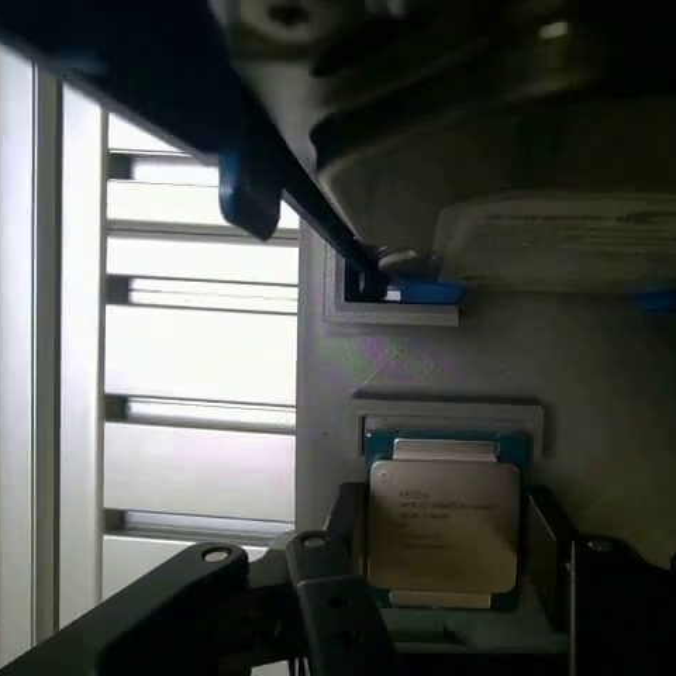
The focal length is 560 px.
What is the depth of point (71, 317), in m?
0.184
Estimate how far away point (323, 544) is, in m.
0.106
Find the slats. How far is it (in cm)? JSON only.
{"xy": [202, 352], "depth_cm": 18.3}
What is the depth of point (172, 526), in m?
0.191
